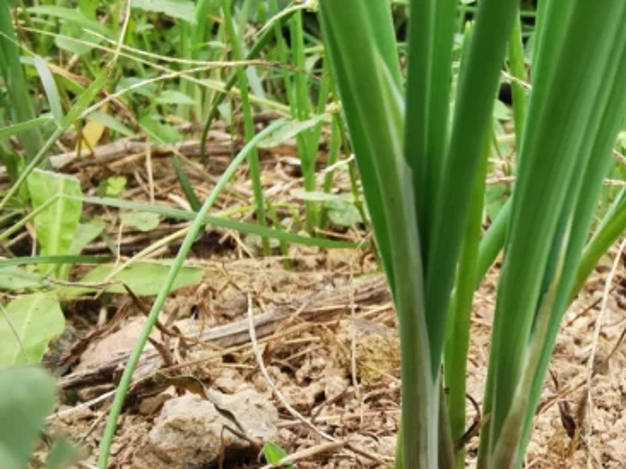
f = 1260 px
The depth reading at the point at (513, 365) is 38 centimetres.
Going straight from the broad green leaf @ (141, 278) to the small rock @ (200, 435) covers 14 centimetres.
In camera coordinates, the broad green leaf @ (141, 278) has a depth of 58 centimetres.
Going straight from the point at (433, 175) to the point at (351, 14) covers 5 centimetres.
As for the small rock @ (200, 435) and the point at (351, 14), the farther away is the small rock @ (200, 435).
